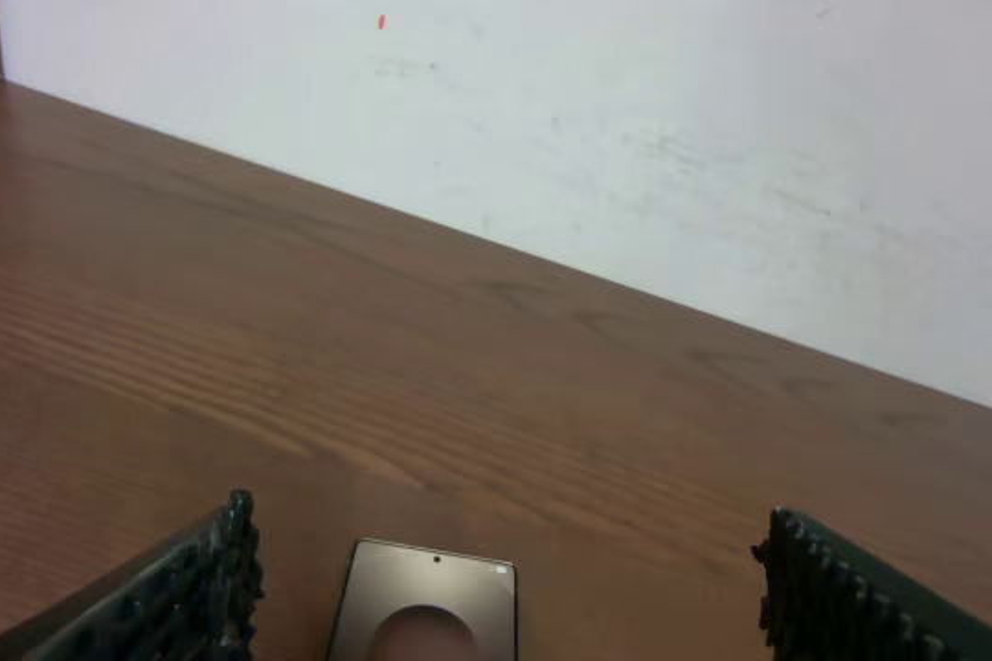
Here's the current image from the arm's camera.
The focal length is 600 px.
**Question:** Under 3.9in from my fingertips to the phone? (yes/no)
**Answer:** no

